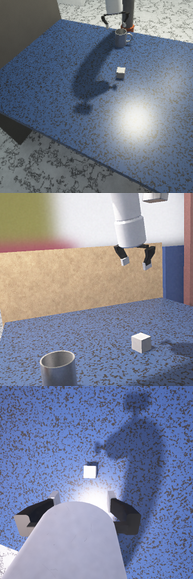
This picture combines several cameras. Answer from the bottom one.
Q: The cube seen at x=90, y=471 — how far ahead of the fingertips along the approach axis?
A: The cube seen at x=90, y=471 is 210 mm ahead.
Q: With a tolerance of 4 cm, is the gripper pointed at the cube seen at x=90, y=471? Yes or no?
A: yes
